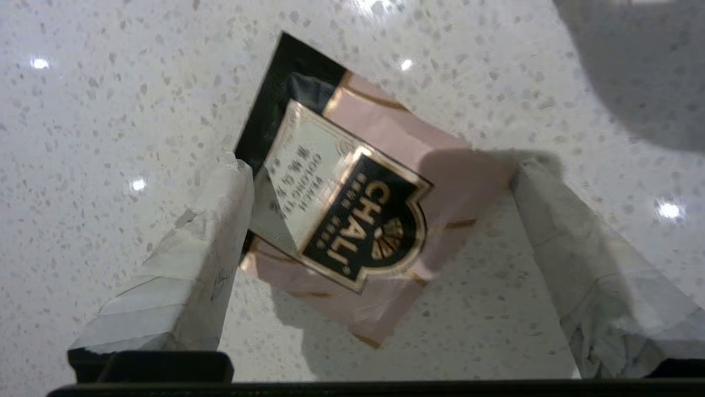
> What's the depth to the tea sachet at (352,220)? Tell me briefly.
0.130 m from the camera.
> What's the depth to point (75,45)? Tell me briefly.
0.140 m from the camera.
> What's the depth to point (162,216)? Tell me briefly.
0.154 m from the camera.
